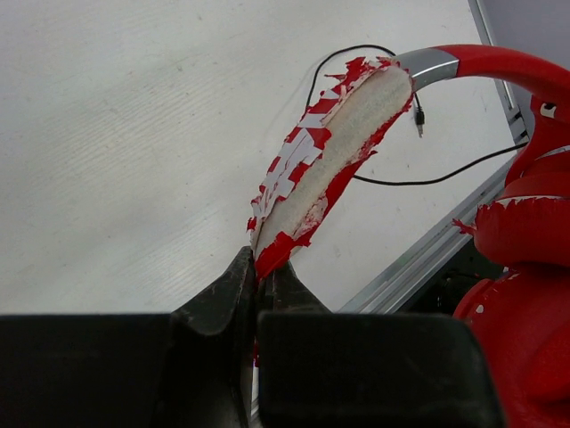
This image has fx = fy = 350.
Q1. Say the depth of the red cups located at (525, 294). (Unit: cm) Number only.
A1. 14.9

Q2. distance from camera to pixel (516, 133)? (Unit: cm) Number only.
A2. 48.4

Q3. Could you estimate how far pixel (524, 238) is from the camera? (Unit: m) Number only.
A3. 0.139

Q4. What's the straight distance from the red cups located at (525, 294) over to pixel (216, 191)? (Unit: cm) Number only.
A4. 23.9

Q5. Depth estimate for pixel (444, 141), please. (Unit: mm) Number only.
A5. 425

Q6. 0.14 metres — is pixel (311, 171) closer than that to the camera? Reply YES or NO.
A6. YES

